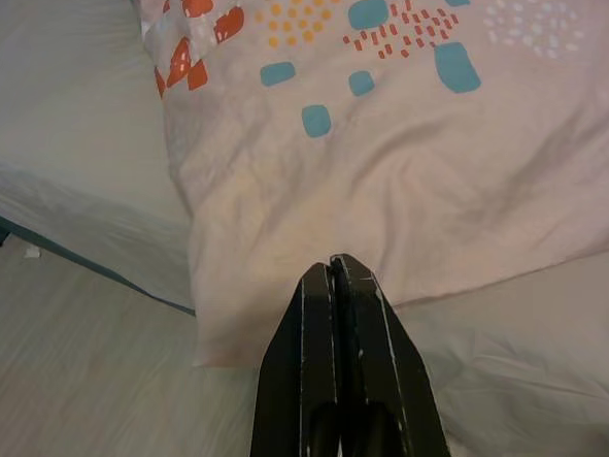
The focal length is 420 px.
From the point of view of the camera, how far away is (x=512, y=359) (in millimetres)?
327

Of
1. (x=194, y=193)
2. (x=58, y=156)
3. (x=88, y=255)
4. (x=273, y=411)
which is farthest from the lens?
(x=88, y=255)

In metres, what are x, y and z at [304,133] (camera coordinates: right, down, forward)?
(0.000, -0.060, 0.265)

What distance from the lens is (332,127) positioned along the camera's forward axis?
0.857 ft

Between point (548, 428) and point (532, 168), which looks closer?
point (532, 168)

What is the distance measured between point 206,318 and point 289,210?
8.6 cm

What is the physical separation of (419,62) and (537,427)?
1.090 ft

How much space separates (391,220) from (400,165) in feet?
0.108

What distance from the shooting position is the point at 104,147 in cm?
47.5

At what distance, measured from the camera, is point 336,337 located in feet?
0.259

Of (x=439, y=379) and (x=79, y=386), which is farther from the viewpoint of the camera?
(x=79, y=386)

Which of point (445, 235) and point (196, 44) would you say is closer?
point (445, 235)

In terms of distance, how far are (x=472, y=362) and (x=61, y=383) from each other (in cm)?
75.7

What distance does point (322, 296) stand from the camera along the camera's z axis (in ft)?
0.283

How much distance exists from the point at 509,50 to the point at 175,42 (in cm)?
25.6

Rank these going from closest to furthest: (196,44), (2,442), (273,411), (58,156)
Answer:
(273,411)
(196,44)
(58,156)
(2,442)

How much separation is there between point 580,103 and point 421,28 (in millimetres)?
109

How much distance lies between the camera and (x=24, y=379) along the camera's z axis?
0.786 metres

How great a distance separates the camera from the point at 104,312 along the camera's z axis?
82.5 cm

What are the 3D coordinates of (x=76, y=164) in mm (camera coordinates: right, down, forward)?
(-256, -72, 471)

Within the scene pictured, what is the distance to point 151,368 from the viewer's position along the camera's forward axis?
2.538 feet

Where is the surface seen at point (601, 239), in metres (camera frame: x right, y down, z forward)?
(0.184, 0.007, 0.259)

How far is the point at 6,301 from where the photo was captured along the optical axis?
84.8cm
